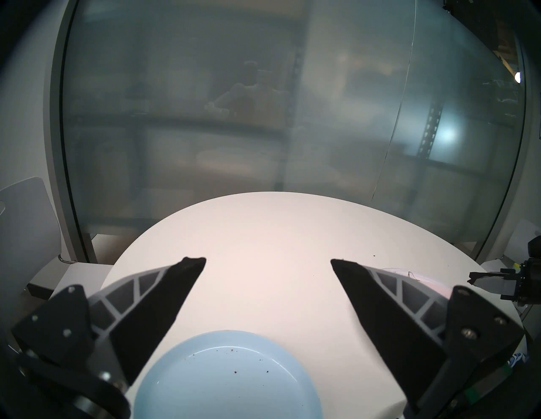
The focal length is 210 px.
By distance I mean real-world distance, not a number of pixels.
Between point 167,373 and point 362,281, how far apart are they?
0.239 meters

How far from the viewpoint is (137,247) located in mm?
376

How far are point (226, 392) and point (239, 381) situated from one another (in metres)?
0.019

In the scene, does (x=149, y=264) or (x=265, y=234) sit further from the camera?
(x=265, y=234)

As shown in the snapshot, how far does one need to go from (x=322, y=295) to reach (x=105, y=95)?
3.070 feet

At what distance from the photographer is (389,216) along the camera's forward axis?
727 mm

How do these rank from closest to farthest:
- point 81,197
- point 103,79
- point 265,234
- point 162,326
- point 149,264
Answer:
1. point 162,326
2. point 149,264
3. point 265,234
4. point 103,79
5. point 81,197

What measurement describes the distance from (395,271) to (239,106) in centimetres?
70.9

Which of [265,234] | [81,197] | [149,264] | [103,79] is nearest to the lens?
[149,264]

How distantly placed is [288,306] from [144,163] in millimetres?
767

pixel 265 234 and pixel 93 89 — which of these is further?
pixel 93 89

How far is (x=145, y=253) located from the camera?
0.364 meters

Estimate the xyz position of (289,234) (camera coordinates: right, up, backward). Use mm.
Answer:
(51, -65, -509)

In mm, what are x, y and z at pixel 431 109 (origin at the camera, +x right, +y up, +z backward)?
(754, 460, -829)

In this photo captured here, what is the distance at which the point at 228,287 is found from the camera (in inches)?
12.92

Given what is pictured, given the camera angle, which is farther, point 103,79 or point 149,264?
point 103,79

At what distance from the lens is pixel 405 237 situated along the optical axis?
1.926ft

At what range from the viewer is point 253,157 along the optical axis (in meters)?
0.823

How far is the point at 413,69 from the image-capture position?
74.3 centimetres

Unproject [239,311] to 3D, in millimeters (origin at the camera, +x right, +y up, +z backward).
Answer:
(-42, -151, -291)

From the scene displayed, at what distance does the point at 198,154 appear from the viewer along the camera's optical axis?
787mm

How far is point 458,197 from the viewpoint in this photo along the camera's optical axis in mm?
1085

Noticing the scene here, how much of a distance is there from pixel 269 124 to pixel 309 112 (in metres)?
0.163
